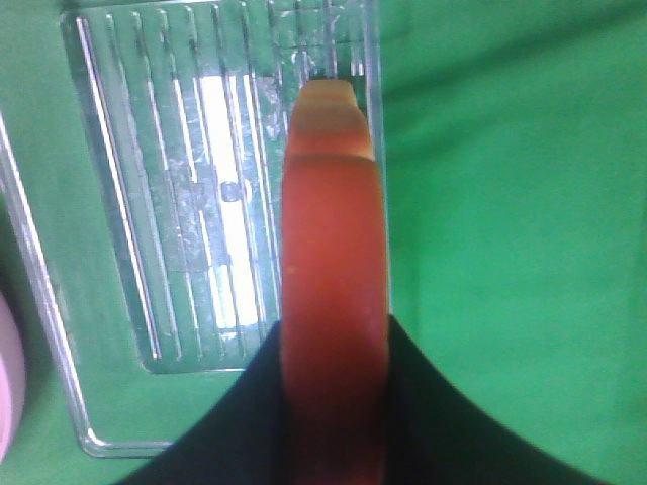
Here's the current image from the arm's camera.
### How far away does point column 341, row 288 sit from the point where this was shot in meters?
roughly 0.079 metres

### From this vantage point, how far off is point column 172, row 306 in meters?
roughly 0.248 metres

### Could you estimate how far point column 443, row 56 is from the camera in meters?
roughly 0.203 metres

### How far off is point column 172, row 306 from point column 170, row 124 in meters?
roughly 0.088 metres

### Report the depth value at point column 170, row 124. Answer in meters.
roughly 0.220 metres

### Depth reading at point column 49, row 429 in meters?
roughly 0.278 metres

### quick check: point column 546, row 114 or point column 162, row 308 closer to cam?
point column 546, row 114

